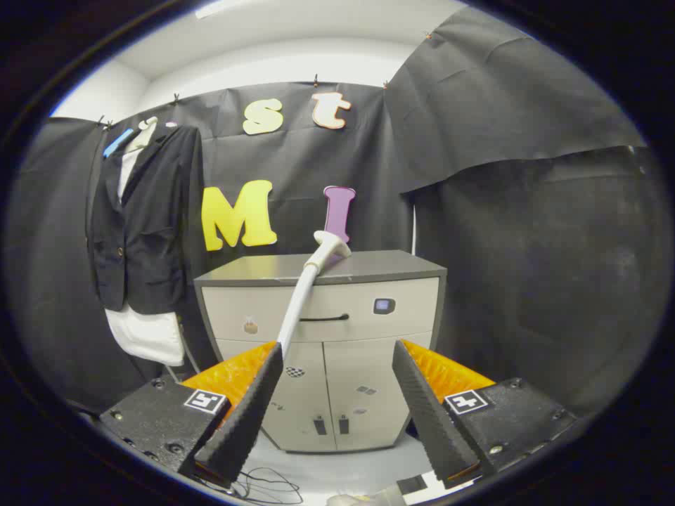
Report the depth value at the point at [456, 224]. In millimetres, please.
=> 670 mm
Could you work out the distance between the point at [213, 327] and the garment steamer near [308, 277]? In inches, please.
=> 10.9 in
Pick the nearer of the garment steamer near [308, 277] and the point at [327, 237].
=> the garment steamer near [308, 277]
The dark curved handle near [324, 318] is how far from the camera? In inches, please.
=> 16.8 in
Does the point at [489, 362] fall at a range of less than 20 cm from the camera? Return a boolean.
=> false
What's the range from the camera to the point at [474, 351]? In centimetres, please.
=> 57.0 cm
